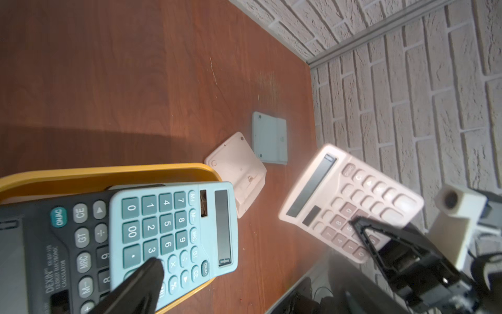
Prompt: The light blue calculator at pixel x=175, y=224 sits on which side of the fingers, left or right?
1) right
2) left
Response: 2

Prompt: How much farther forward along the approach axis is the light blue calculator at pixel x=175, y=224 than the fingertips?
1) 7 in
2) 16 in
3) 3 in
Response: 3

